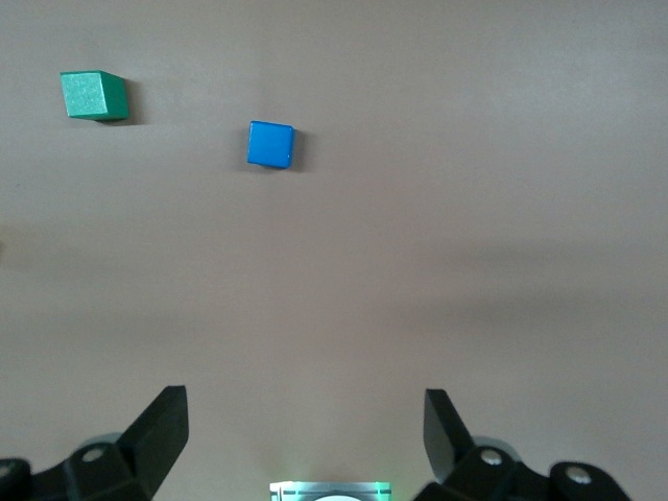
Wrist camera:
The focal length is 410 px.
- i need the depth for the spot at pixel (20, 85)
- About 20.2 inches from the camera.
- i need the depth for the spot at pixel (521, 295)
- About 22.6 inches from the camera.
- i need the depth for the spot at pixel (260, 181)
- About 21.3 inches from the camera.
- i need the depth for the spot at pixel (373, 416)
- About 24.5 inches from the camera.
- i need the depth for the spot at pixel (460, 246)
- About 22.0 inches from the camera.
